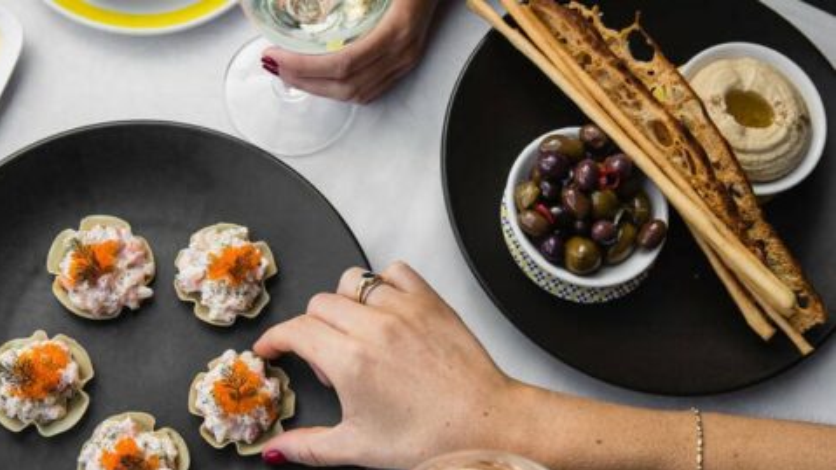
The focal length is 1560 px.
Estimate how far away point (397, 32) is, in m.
0.926
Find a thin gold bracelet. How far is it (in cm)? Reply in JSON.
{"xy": [697, 467], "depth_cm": 85.3}
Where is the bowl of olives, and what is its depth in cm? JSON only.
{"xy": [585, 208], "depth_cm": 88.0}
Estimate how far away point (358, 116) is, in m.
0.968
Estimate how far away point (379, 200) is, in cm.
95.7
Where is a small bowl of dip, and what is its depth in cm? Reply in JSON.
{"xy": [761, 112], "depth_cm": 91.9}
